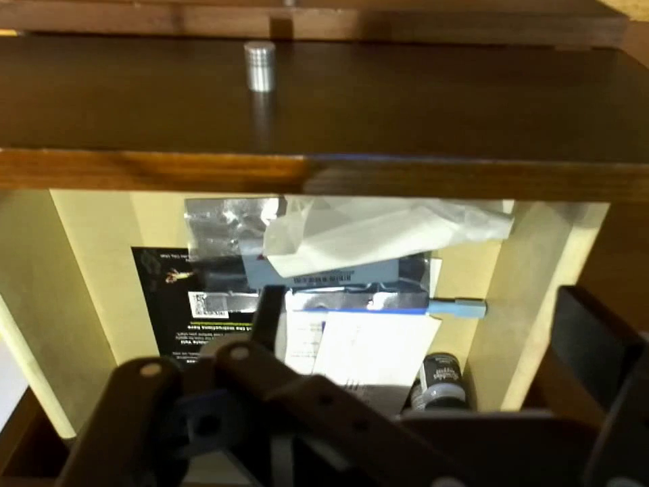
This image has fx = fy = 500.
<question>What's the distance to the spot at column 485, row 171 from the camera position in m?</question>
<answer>0.176</answer>
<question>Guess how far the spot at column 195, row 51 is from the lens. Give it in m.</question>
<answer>0.244</answer>
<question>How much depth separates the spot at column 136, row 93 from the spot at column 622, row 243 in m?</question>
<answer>0.276</answer>
